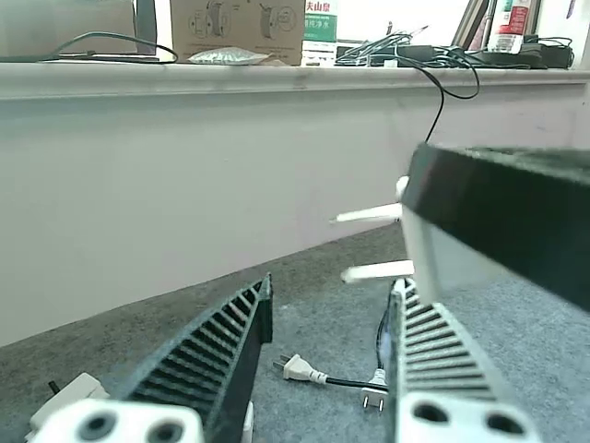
### Depth ordering question: the cardboard box at (x=238, y=28) in front of the spot at (x=350, y=233) relative to the camera?
Yes.

### Camera-to-spot at (x=102, y=71) range? Give it in mm. A rough figure will do. Use a full sentence.
The camera sees the spot at (x=102, y=71) at a depth of 400 millimeters.

### Does the spot at (x=210, y=95) lie beyond 230 millimeters of the camera?
Yes.

### Using depth, how far is the spot at (x=197, y=139) from the cardboard box at (x=238, y=28)? Give it in mm. A rough figure will do. Use a full sentence.
The distance separating the spot at (x=197, y=139) and the cardboard box at (x=238, y=28) is roughly 146 millimeters.

